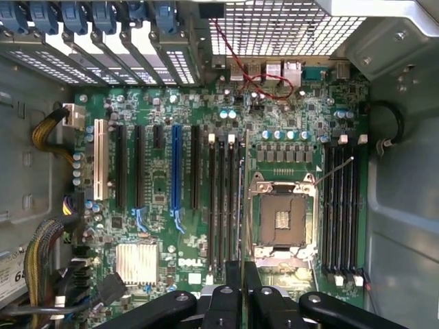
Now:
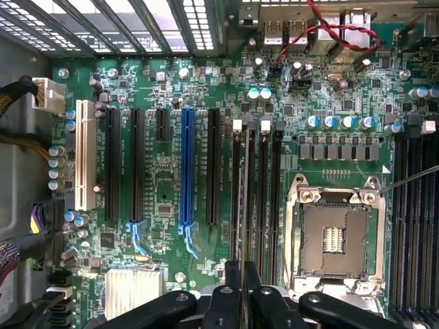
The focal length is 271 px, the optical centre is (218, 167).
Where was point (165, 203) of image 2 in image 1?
[160, 194]
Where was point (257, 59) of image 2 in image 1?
[226, 91]
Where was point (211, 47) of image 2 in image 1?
[192, 82]
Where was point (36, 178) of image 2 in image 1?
[64, 177]
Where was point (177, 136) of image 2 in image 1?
[168, 145]
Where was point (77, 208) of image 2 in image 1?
[95, 198]
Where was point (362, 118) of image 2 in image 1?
[301, 132]
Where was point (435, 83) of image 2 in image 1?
[352, 108]
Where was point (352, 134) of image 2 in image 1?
[294, 143]
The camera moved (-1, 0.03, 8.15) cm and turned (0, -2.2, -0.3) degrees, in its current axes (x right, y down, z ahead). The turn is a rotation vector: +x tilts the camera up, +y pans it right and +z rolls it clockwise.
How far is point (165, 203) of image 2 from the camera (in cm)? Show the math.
In image 1: (160, 194)
Lens distortion: small
Corrected for the turn = (160, 194) rotated by (0, 2.2, 0.3) degrees = (171, 194)
Disparity in y = 194 - 203 = -9 px, too small to triangulate
Depth ≈ 22.0 cm
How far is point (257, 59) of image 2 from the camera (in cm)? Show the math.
In image 1: (226, 91)
Lens distortion: small
Corrected for the turn = (226, 91) rotated by (0, 2.2, 0.3) degrees = (237, 91)
Disparity in y = 91 - 59 = 32 px
Pixels from centre = 91 - 167 = -76 px
Depth = (focal length × move down - pixels from centre × move ahead) / disparity = (271 × 0.03 - (-76) × 8.15) / 32 = (8.13 - (-619.4)) / 32 = 627.53 / 32 = 19.6 cm
